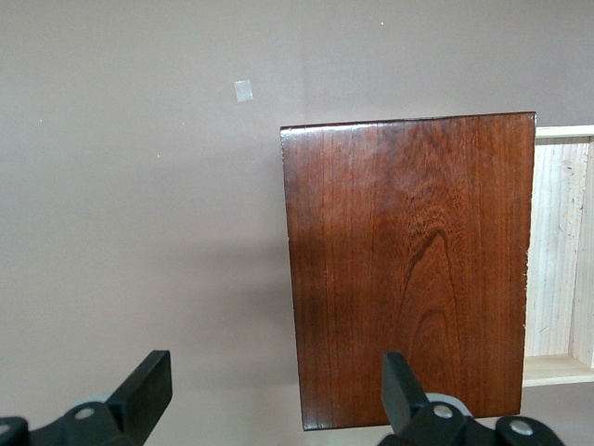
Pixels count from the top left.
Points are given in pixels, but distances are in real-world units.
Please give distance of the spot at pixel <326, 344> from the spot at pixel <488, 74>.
0.471m
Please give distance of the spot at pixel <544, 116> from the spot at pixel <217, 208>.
0.536m
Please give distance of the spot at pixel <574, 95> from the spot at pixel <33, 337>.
0.969m
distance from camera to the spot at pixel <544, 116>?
0.560m
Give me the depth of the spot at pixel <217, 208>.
0.578m
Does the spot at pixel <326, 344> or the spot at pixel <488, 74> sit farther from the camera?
the spot at pixel <488, 74>
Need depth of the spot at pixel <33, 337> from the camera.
0.613m
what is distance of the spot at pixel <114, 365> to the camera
0.624m
